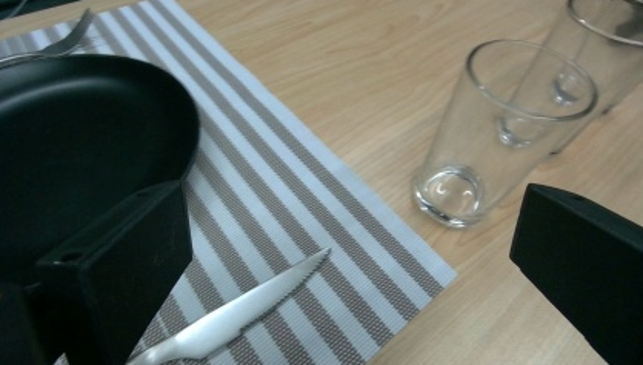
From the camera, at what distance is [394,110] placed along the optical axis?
1.009ft

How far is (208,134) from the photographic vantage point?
0.278m

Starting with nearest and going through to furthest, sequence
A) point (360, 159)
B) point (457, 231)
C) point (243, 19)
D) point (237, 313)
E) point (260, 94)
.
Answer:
point (237, 313)
point (457, 231)
point (360, 159)
point (260, 94)
point (243, 19)

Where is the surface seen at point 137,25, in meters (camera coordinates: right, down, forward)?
(-0.205, -0.175, 0.369)

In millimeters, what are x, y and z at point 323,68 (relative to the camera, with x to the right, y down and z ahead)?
(2, -116, 339)

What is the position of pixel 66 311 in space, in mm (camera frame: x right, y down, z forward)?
(-42, 21, 55)

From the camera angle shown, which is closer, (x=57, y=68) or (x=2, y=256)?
(x=2, y=256)

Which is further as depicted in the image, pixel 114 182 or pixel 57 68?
pixel 57 68

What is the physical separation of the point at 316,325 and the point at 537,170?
0.219 meters

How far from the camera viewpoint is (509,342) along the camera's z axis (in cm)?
19.6

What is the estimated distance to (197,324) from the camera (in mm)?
187

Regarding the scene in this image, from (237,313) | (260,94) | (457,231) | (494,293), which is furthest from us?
(260,94)

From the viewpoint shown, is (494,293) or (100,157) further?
(100,157)

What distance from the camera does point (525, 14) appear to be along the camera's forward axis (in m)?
0.424

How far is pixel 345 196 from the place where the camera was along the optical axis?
0.819 feet

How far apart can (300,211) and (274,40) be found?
21.8 cm

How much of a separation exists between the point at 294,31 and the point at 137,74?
17.5 cm

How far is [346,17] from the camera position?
1.310 feet

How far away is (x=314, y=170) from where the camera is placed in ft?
0.860

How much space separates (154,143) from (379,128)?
0.607ft

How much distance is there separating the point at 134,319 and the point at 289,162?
0.673 feet

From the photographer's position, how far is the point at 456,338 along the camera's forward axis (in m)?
0.196

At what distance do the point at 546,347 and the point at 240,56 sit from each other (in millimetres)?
348
